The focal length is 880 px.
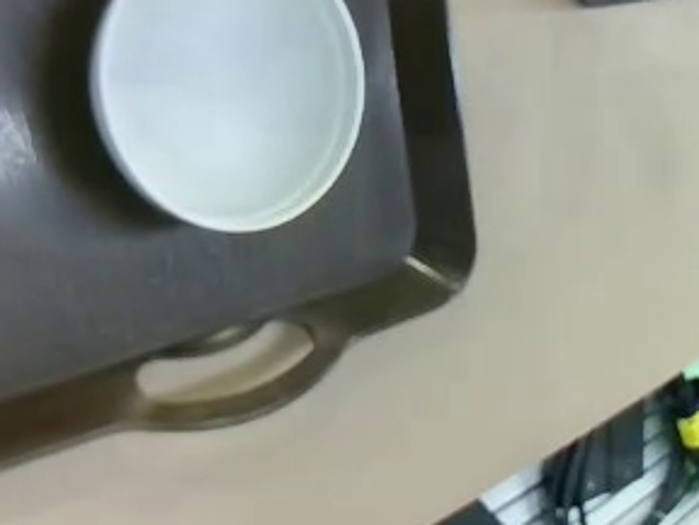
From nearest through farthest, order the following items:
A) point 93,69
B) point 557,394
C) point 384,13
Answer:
point 93,69
point 384,13
point 557,394

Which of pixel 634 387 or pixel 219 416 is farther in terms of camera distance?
pixel 634 387

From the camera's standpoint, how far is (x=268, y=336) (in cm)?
42.3

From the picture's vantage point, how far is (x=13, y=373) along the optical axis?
0.34 meters

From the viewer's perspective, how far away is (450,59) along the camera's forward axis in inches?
17.29

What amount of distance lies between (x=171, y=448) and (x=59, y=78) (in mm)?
171

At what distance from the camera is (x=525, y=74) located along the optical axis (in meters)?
0.51

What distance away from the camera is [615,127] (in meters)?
0.56

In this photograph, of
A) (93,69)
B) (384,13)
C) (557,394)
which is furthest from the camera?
(557,394)

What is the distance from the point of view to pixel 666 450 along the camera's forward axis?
849 mm

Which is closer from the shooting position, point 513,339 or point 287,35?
point 287,35

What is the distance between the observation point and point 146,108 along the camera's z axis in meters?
0.36

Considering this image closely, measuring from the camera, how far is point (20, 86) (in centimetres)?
33.6

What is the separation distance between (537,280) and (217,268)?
0.22 metres

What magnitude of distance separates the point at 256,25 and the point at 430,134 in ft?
0.40

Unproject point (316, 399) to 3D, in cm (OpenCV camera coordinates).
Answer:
(-1.8, 7.0, 45.0)

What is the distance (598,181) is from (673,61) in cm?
12.0

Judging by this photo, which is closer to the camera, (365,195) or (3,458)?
(3,458)

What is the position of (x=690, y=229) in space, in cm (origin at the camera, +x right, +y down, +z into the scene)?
(25.1, -2.3, 61.6)

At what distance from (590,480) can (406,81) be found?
47.2 cm

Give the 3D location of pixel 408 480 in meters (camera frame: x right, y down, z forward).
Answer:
(0.032, 0.123, 0.489)

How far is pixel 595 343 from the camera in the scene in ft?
1.86

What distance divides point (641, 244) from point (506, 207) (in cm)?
13.5
